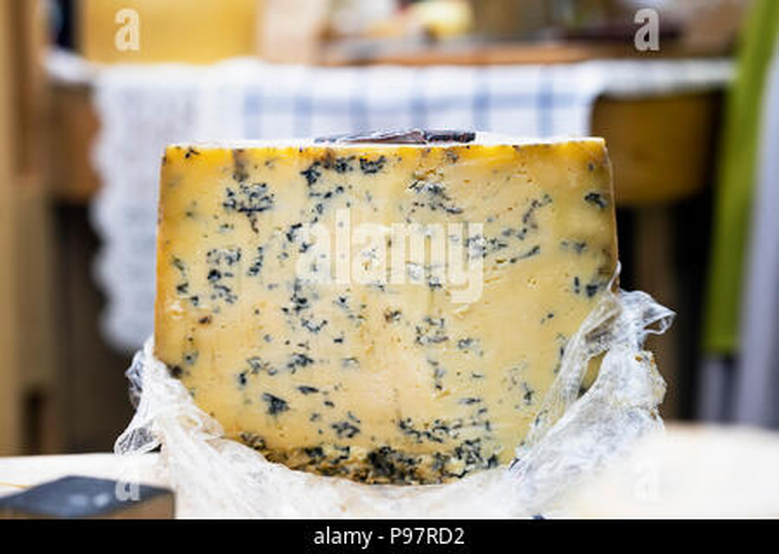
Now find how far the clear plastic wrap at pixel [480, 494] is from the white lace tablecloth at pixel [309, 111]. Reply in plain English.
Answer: In the real scene, the white lace tablecloth at pixel [309, 111] and the clear plastic wrap at pixel [480, 494] are separated by 0.596 metres, point to point.
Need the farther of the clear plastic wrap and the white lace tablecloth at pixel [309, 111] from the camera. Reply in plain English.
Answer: As for the clear plastic wrap and the white lace tablecloth at pixel [309, 111], the farther away is the white lace tablecloth.
